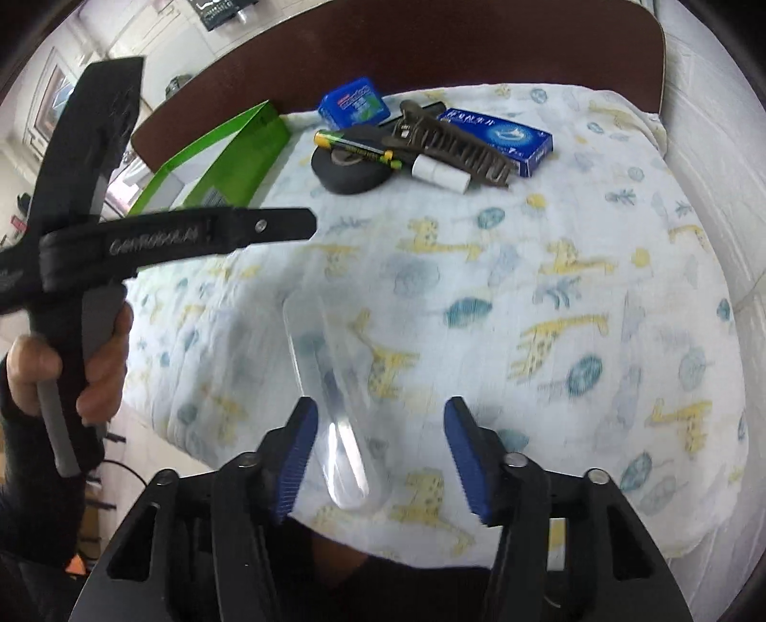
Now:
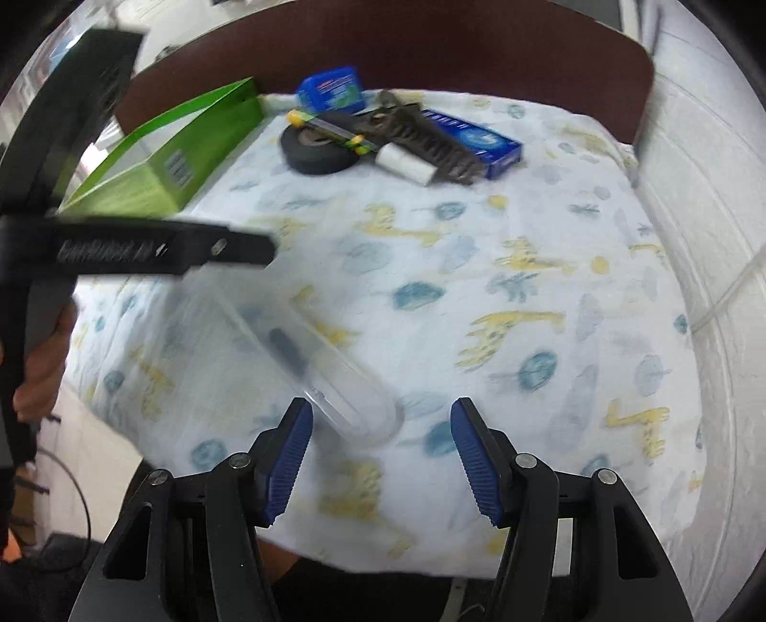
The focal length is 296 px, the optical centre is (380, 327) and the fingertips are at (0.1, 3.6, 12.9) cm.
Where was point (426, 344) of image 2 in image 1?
[479, 359]
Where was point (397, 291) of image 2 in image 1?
[448, 309]
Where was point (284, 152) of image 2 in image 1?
[318, 175]
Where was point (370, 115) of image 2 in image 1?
[396, 126]
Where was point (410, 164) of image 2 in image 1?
[444, 174]
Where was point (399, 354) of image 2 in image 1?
[454, 372]
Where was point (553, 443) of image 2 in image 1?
[599, 445]
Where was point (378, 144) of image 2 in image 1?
[410, 158]
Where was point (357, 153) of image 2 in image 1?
[391, 168]
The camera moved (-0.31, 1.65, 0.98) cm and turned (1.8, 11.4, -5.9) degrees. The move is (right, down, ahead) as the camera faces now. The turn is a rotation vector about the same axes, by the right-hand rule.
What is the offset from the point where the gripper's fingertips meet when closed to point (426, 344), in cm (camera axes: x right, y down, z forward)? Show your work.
Match in image 1: (479, 359)
Lens distortion: small
Without the rotation = (479, 359) rotated by (-1.8, -11.4, 5.9) degrees = (413, 374)
Parallax in y = 374 - 344 = 30 px
Pixels from centre = 374 - 327 = 47 px
Depth = (focal length * move down - pixels from centre * move ahead) / parallax = (296 * 1.65 - 47 * 0.98) / 30 = (488.4 - 46.06) / 30 = 442.34 / 30 = 14.7 cm
Right of the camera = (x - centre x) * depth / focal length = (426 - 380) * 14.7 / 296 = 2.3 cm
Down from the camera = (y - centre y) * depth / focal length = (344 - 327) * 14.7 / 296 = 0.8 cm
From the fingertips = (right, down, depth) - fingertips = (2.3, 0.8, 14.7) - (0.1, 3.6, 12.9) = (2.2, -2.8, 1.8) cm
Would closing now pinch that exact spot? no
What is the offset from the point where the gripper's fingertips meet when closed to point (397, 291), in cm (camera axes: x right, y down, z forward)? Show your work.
Match in image 1: (448, 309)
Lens distortion: small
Without the rotation = (448, 309) rotated by (-1.8, -11.4, 5.9) degrees = (389, 323)
Parallax in y = 323 - 291 = 32 px
Pixels from centre = 323 - 327 = -4 px
Depth = (focal length * move down - pixels from centre * move ahead) / parallax = (296 * 1.65 - (-4) * 0.98) / 32 = (488.4 - (-3.92)) / 32 = 492.32 / 32 = 15.4 cm
Right of the camera = (x - centre x) * depth / focal length = (397 - 380) * 15.4 / 296 = 0.9 cm
Down from the camera = (y - centre y) * depth / focal length = (291 - 327) * 15.4 / 296 = -1.9 cm
From the fingertips = (right, down, depth) - fingertips = (0.9, -1.9, 15.4) - (0.1, 3.6, 12.9) = (0.8, -5.5, 2.5) cm
Would closing now pinch that exact spot? no
